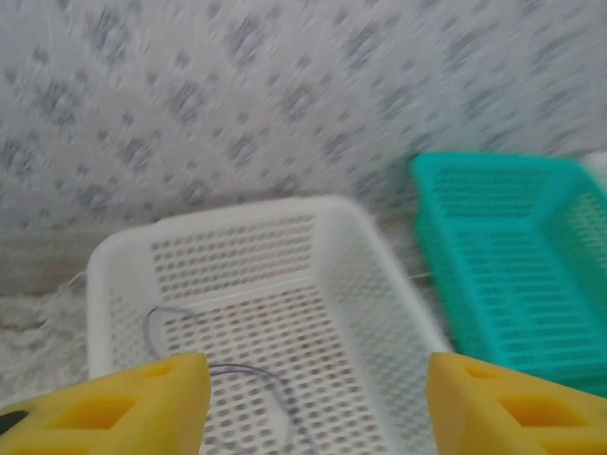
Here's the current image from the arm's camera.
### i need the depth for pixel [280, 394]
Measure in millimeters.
379 millimeters

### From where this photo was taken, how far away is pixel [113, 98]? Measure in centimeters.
38.1 centimeters

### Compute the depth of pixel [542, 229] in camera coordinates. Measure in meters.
0.568 meters

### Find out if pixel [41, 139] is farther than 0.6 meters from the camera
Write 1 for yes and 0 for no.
0

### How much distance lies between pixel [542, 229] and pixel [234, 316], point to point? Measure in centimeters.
45.7 centimeters

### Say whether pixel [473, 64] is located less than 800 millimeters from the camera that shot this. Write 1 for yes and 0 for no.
1

